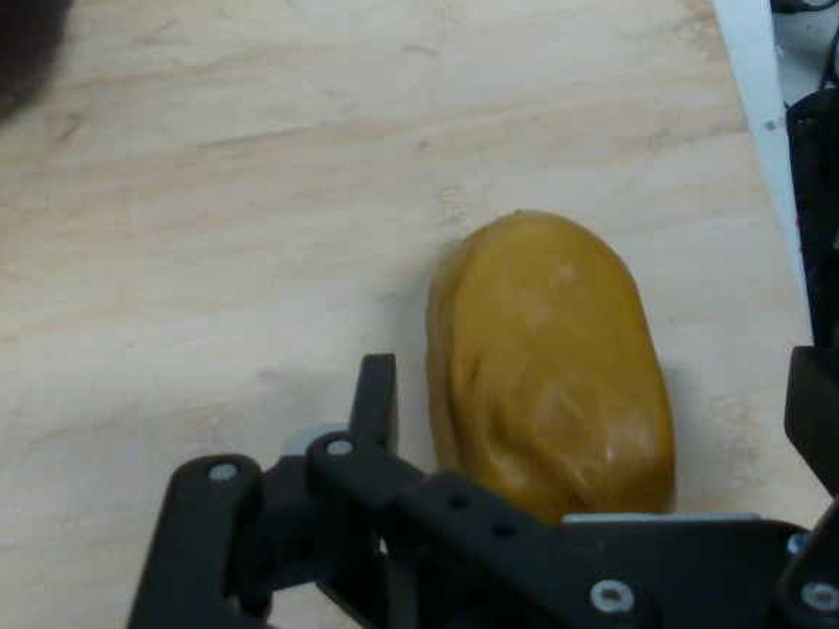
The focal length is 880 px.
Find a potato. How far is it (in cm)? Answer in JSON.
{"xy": [553, 351], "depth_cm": 17.8}
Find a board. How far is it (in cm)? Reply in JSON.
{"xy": [269, 145], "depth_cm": 23.5}
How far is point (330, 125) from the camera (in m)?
0.238
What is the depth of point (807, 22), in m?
0.857
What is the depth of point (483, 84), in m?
0.244
